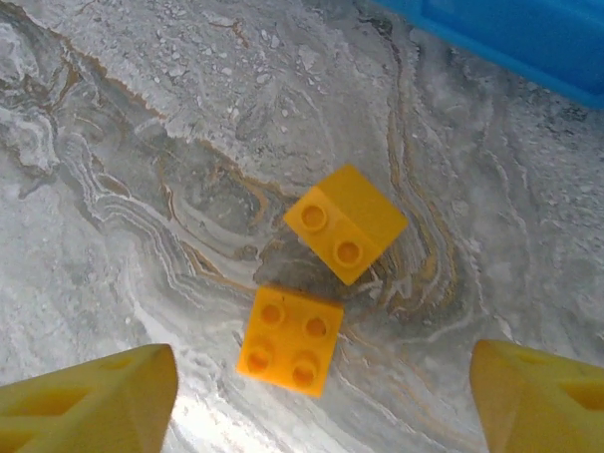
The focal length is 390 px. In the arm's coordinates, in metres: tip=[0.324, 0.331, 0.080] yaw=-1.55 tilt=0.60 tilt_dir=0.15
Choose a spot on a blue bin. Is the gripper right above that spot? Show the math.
Blue bin: at (563, 31)
Going straight down, the gripper lands at: (334, 334)
Error right in the image ~ 0.070 m
Error up in the image ~ 0.088 m
Image right, in the arm's axes = (cos(yaw), sin(yaw)) = (cos(-1.55), sin(-1.55)) = (0.021, -1.000)
Image up, in the arm's axes = (-sin(yaw), cos(yaw)) = (1.000, 0.021)
Move = error right * image right + error up * image up = 0.070 * (0.021, -1.000) + 0.088 * (1.000, 0.021) = (0.089, -0.068) m
New position = tip + move = (0.324, 0.331) + (0.089, -0.068) = (0.413, 0.263) m
Length of the move = sqrt(0.089**2 + (-0.068)**2) = 0.112 m
Lined up (within 0.02 m)? 0.112 >= 0.02, so no
